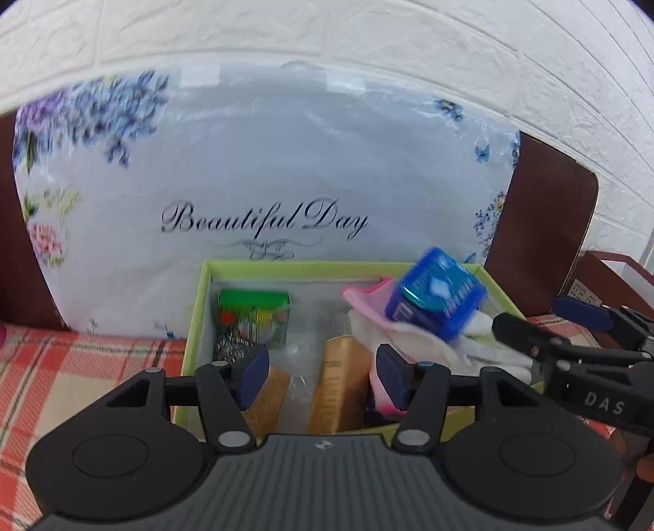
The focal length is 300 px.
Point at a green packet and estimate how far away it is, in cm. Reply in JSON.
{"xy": [253, 316], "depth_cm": 25.5}
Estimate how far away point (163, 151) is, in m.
0.19
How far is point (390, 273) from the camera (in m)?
0.28
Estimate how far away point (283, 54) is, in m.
0.18
